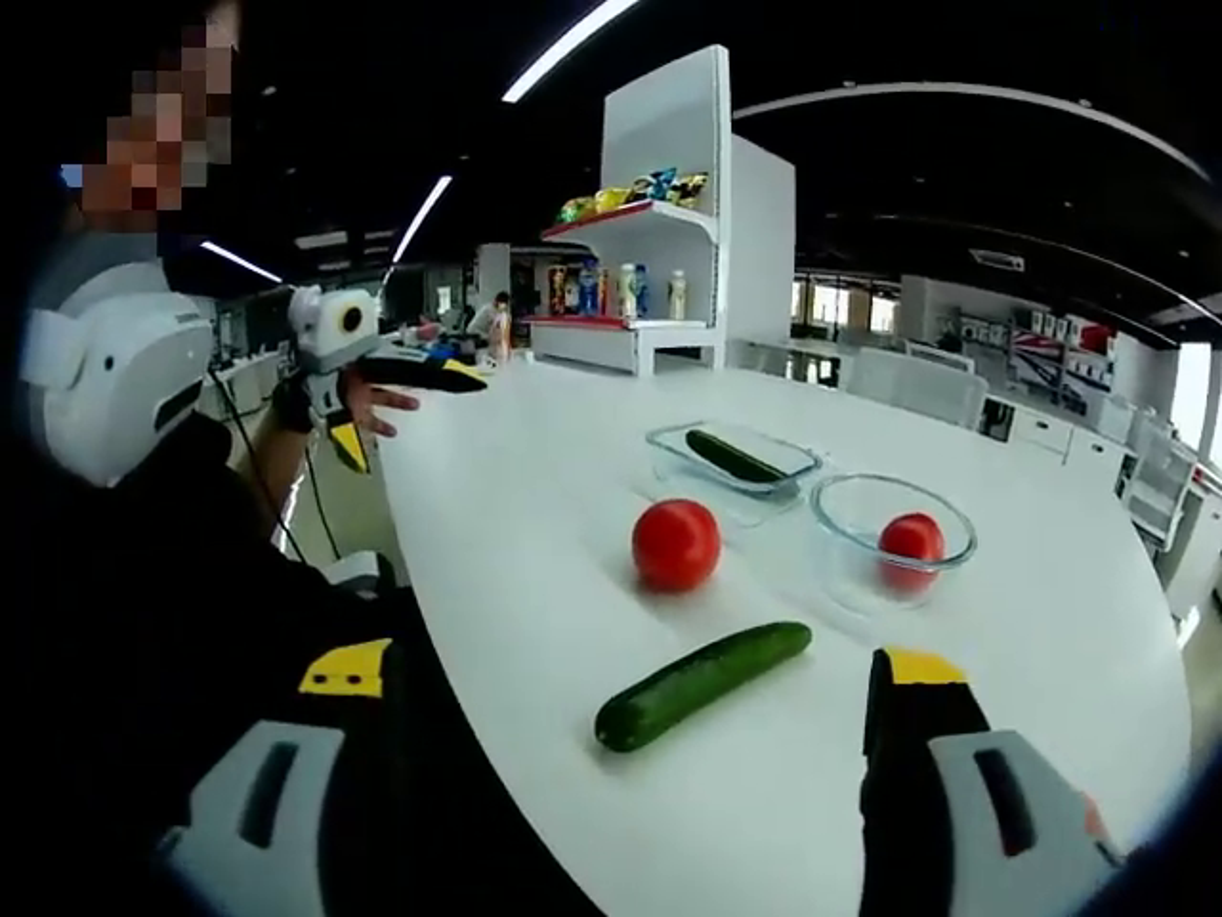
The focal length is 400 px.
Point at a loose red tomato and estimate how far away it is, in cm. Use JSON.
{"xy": [678, 545], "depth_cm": 29.7}
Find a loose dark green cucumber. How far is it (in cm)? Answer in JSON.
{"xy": [701, 684], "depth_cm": 19.8}
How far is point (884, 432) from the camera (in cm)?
75.4
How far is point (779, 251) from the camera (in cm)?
306.7
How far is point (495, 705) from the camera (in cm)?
20.4
